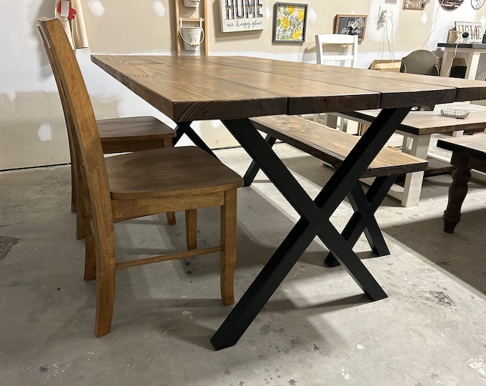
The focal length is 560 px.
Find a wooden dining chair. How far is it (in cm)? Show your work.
Pixel: (137, 188)
Edges: (38, 21), (225, 304)
Size in the image = √((225 - 38)² + (304 - 21)²) = 339 px
Actual size ≈ 101.5 cm
Distance = focal length · actual size / size in the image = 560 · 101.5 / 339 = 167.7 cm
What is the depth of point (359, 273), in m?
1.867
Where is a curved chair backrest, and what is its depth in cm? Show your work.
Pixel: (79, 119)
Edges: (51, 18), (109, 231)
Size in the image = √((109 - 51)² + (231 - 18)²) = 221 px
Actual size ≈ 59.9 cm
Distance = focal length · actual size / size in the image = 560 · 59.9 / 221 = 151.8 cm
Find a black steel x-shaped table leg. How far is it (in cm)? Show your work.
Pixel: (307, 219)
Edges: (221, 348), (382, 110)
Size in the image = √((382 - 221)² + (348 - 110)²) = 287 px
Actual size ≈ 84.7 cm
Distance = focal length · actual size / size in the image = 560 · 84.7 / 287 = 165.3 cm
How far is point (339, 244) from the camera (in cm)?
176.8
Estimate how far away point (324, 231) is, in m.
1.703
